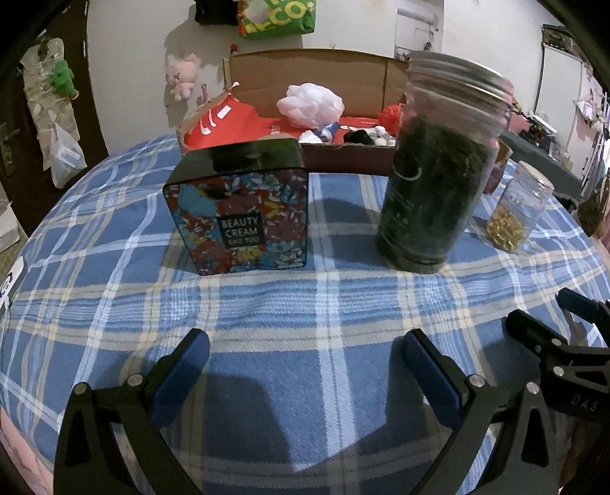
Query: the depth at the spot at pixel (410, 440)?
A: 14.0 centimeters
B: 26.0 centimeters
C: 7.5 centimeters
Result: C
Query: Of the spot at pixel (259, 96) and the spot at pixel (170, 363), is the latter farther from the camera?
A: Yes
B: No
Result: B
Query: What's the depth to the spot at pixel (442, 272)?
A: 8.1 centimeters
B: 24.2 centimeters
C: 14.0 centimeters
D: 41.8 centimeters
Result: C
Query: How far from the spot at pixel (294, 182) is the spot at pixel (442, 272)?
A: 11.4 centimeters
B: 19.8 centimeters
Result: A
